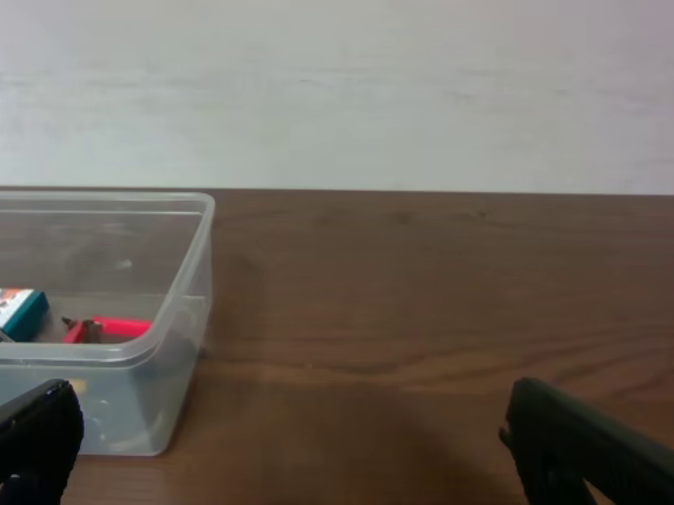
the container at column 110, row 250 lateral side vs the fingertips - Left.
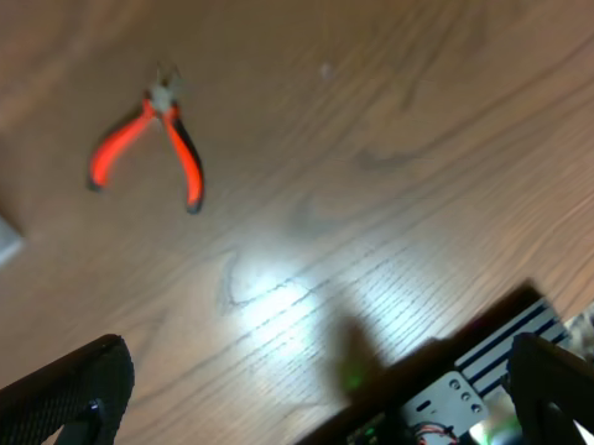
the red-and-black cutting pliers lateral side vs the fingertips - Left.
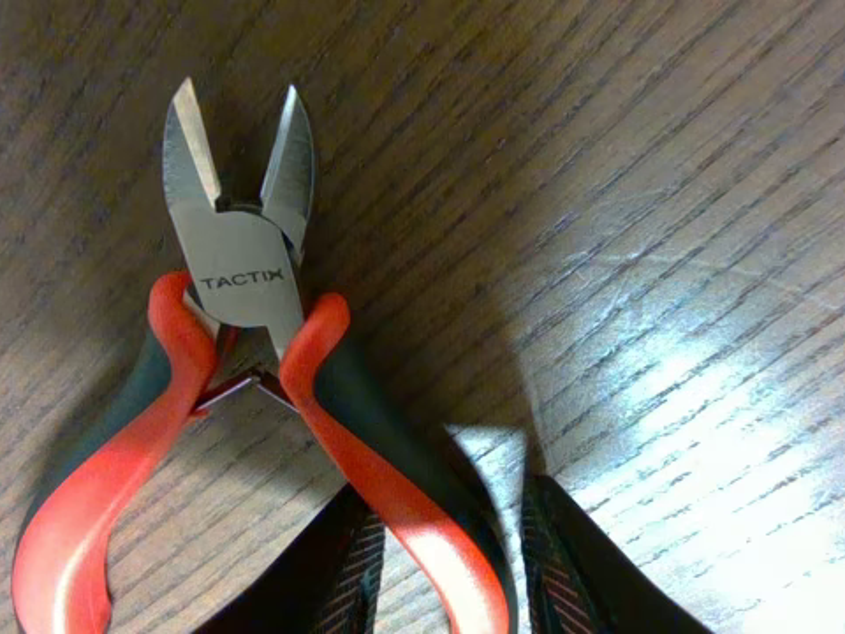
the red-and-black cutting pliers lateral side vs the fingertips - Left.
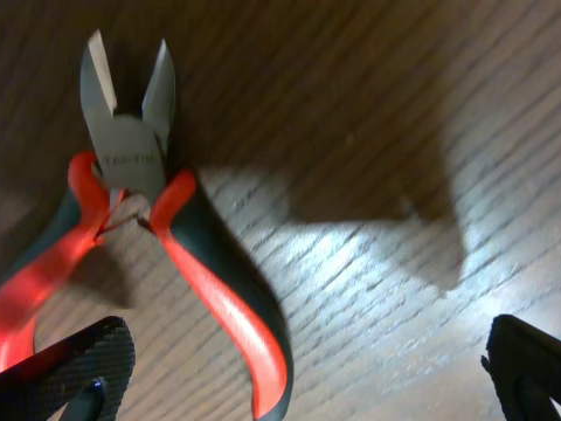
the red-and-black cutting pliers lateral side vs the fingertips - Left.
